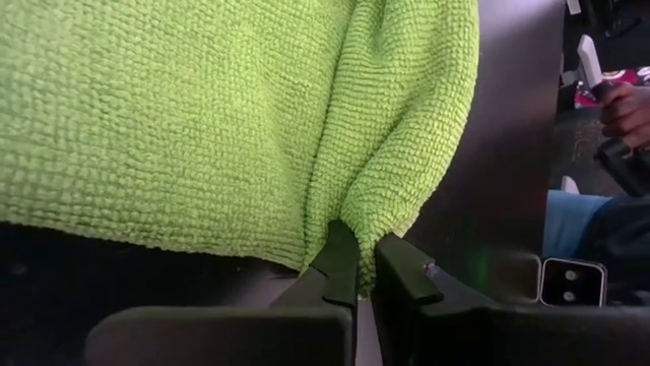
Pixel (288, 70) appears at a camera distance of 4 inches.
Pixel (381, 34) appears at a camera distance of 4 inches.
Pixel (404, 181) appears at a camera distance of 4 inches.
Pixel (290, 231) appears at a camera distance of 4 inches.
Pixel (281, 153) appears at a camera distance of 4 inches.
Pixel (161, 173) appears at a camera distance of 3 inches.
